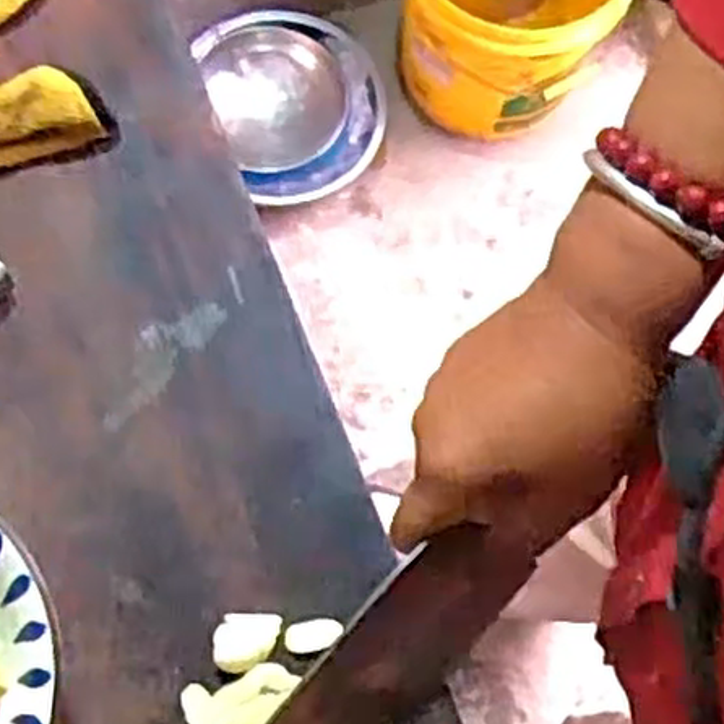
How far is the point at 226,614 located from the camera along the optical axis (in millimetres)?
490

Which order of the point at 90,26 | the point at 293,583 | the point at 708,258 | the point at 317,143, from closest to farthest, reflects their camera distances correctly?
the point at 708,258 < the point at 293,583 < the point at 90,26 < the point at 317,143

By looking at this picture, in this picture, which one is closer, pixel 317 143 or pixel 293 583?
pixel 293 583

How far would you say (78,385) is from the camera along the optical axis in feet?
1.674

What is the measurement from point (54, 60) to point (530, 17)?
2.704ft

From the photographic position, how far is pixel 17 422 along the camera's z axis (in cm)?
50.0

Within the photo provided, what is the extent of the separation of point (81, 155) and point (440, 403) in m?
0.249

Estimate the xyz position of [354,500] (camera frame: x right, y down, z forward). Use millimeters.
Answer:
(-3, 65, 511)

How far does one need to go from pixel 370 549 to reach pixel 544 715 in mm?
784

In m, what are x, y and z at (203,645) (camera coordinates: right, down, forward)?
(-0.070, 0.126, 0.488)

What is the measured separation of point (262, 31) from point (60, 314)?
3.030ft

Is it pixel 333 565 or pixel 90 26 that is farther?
pixel 90 26

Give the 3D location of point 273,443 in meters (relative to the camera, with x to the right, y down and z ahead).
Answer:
(-0.042, 0.039, 0.518)

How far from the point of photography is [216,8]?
135.6 centimetres

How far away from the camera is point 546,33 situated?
1.198 meters

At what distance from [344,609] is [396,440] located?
824 millimetres

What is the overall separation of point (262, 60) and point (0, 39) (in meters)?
0.820

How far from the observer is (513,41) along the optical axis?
3.991 ft

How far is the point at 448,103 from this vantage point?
4.601 ft

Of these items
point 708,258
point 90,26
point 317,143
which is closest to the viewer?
point 708,258

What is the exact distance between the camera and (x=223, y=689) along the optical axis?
1.564 feet

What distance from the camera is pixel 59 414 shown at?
1.656 ft

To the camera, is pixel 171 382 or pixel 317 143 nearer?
pixel 171 382
